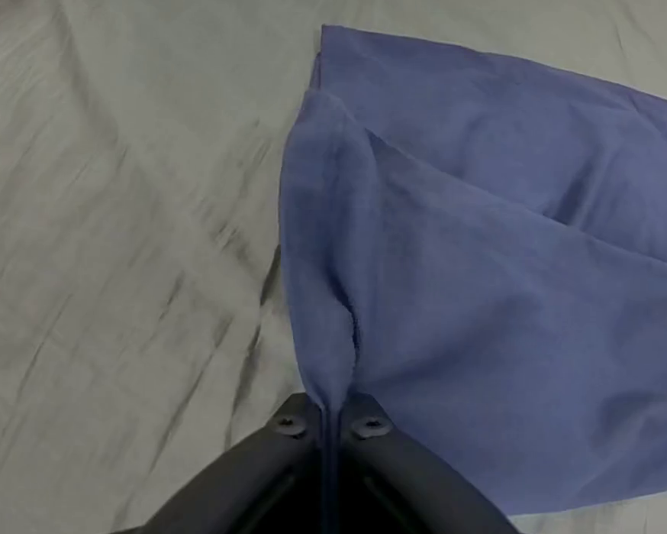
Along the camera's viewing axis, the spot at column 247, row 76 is 283 millimetres out.
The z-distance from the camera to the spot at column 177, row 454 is 182 millimetres.
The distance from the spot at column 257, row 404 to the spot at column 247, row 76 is 220 millimetres.
